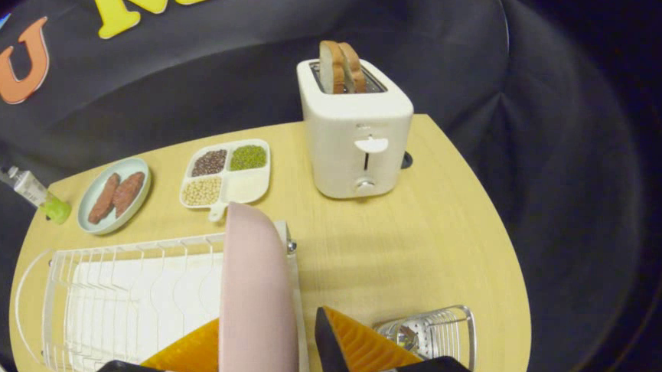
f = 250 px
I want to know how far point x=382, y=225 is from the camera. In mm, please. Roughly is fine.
355 millimetres
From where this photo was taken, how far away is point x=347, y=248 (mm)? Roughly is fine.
330 millimetres
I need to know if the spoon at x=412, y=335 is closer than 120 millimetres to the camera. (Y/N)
N
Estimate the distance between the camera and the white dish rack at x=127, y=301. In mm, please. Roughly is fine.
236 millimetres
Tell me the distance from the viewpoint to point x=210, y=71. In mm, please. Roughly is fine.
444 millimetres
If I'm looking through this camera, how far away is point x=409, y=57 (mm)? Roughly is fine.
512 millimetres
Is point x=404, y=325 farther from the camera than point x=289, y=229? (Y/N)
N
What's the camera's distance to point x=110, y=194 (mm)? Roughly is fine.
379 millimetres
